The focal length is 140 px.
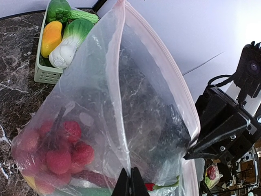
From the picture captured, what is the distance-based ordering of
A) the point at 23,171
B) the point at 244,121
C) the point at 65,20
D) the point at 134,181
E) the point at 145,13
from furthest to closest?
the point at 145,13, the point at 65,20, the point at 23,171, the point at 244,121, the point at 134,181

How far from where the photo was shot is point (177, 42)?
61.2 cm

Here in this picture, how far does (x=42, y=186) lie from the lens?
0.182m

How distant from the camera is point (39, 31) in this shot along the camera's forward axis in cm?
36.5

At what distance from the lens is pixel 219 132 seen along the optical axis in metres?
0.111

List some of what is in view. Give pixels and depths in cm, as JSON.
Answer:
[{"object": "pepper", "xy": [59, 10], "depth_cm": 30.6}, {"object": "zipper", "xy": [169, 59], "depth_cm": 9.5}, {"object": "basket", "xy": [45, 75], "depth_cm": 29.5}]

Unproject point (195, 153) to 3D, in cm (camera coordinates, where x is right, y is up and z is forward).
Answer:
(6.3, -5.0, 11.1)

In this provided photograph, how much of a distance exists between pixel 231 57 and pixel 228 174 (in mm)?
3647

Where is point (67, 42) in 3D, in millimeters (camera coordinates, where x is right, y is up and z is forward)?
(-143, 135, 296)

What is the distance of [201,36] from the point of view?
1.791 feet

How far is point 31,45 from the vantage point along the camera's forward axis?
13.04 inches

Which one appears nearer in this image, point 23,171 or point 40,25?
point 23,171

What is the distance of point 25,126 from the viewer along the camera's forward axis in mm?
250

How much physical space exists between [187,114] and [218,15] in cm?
63.4

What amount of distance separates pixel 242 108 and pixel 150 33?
0.147m

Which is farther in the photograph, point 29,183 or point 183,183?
point 29,183

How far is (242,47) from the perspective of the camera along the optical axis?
1.532 ft

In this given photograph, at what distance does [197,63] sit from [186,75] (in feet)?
0.293
